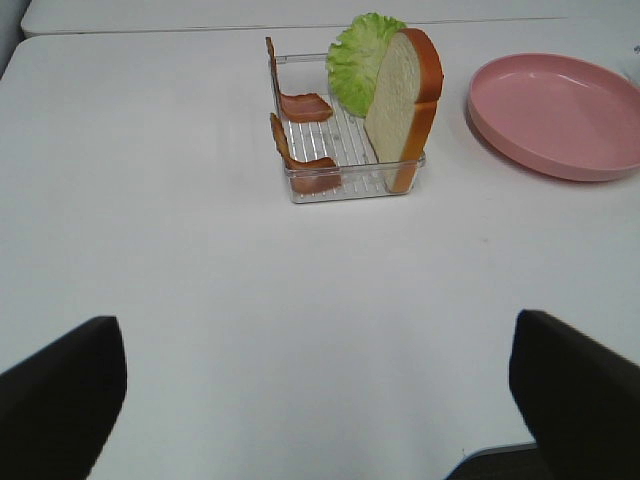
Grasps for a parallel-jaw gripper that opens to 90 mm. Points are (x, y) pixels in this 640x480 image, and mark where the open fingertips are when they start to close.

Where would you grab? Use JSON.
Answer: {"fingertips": [[254, 141], [298, 139]]}

